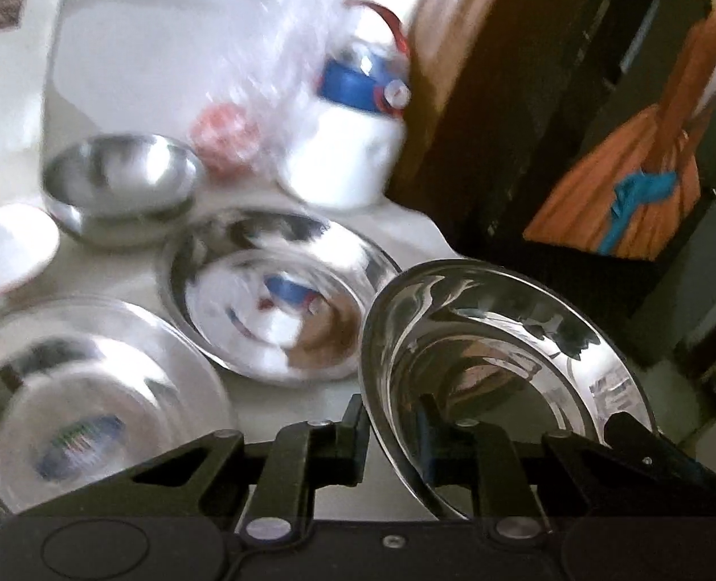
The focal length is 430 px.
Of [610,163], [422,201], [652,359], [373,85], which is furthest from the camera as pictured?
[652,359]

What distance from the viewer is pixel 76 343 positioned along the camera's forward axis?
0.641ft

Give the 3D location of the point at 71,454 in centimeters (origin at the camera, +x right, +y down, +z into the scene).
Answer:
(-13.9, 7.6, 15.8)

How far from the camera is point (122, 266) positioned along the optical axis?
262 mm

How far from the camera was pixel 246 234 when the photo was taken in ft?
0.961

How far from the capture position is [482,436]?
0.094m

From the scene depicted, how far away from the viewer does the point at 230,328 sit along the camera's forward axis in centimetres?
24.1

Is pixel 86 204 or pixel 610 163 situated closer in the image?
pixel 86 204

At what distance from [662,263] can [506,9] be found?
3.417ft

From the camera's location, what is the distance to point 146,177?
29.5 centimetres

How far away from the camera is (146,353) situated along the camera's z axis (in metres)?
0.206

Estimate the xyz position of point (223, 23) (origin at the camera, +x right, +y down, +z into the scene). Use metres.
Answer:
(-0.130, -0.249, 0.327)

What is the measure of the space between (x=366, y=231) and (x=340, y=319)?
13.6cm

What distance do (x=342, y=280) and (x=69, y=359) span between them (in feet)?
0.610

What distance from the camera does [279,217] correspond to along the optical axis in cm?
31.0

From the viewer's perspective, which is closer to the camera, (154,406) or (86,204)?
(154,406)

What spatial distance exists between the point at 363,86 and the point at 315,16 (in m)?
0.077

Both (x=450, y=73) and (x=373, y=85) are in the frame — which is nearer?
(x=373, y=85)

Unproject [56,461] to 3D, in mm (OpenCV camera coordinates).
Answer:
(-145, 78, 152)

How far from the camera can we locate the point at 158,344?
0.206m

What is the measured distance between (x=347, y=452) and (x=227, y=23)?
390 mm

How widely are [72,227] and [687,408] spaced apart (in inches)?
83.72

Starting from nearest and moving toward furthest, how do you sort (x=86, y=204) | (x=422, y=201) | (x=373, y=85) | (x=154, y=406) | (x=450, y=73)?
(x=154, y=406), (x=86, y=204), (x=373, y=85), (x=450, y=73), (x=422, y=201)
